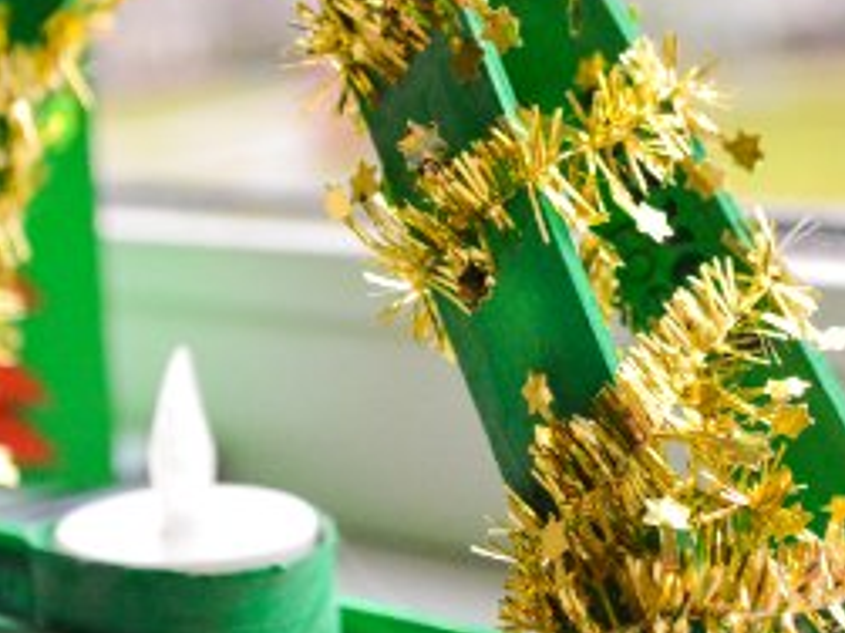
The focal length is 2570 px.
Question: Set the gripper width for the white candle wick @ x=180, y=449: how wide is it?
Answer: 1.0 cm

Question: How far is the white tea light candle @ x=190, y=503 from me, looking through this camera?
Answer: 37.7 cm

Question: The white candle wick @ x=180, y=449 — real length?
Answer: 2.8 cm

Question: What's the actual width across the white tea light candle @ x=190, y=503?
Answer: 3.7 cm

